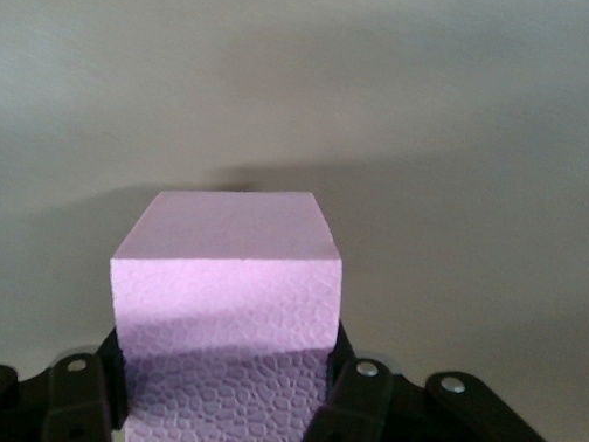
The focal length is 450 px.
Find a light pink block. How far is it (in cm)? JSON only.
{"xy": [226, 278], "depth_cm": 11.4}
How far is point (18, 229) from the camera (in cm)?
22.0
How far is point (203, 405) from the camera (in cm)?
12.0
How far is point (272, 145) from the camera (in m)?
0.218
